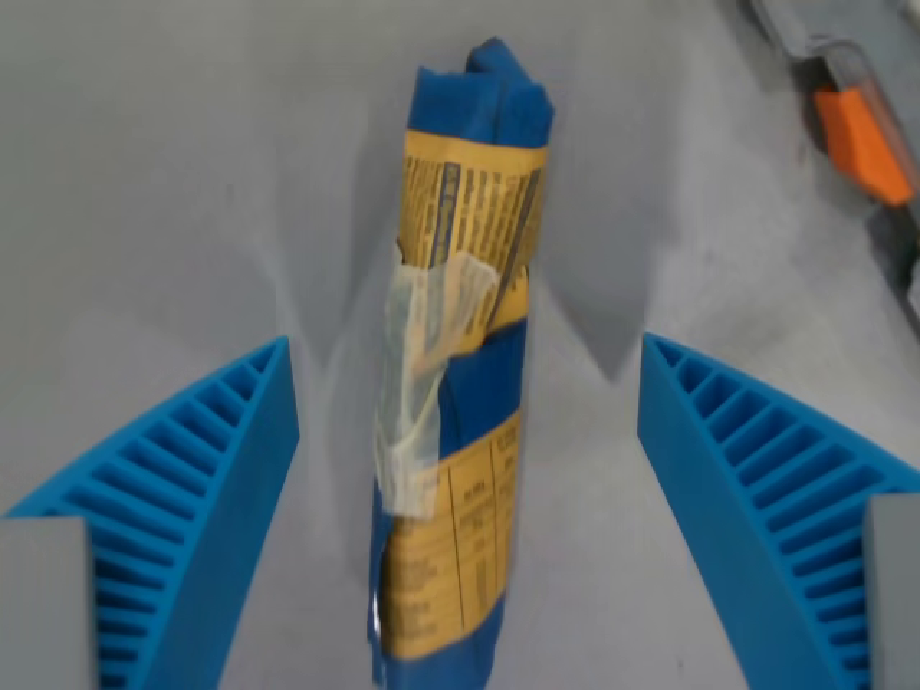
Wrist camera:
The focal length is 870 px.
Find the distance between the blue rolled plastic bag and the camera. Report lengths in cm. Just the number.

18.4

